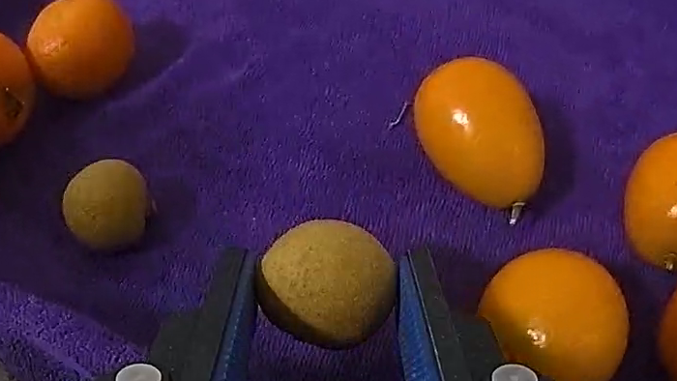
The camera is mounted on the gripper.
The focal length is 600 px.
Q1. To drag the orange at 553,309 away from the yellow-green fruit at 327,278, should I pull it leftward in the picture?
A1. no

Q2. Suppose another picture is butted against this photo's right edge. Is the orange at 553,309 nearer that shared border than the opposite edge?
A2. yes

